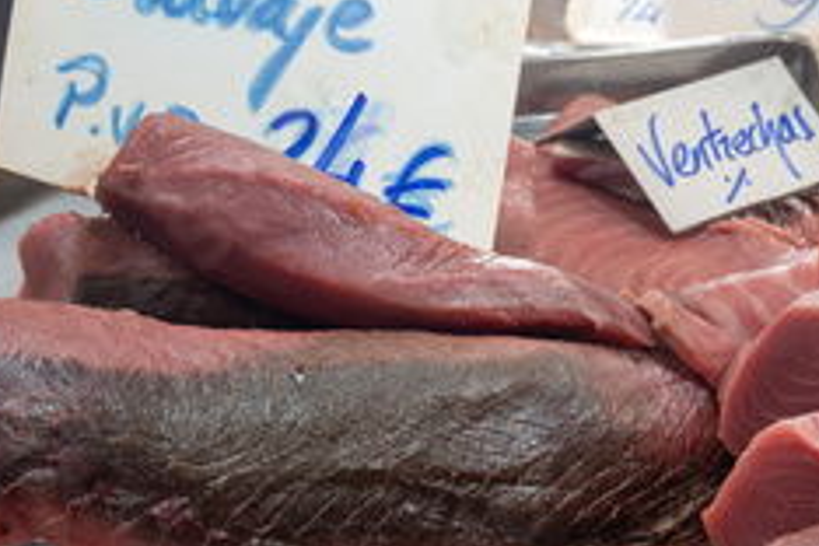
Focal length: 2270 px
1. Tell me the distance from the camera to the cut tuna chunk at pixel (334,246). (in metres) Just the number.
1.06
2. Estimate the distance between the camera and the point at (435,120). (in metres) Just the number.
1.20
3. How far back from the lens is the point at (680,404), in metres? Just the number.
1.10
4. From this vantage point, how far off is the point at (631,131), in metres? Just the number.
1.35
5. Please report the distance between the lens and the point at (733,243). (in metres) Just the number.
1.31
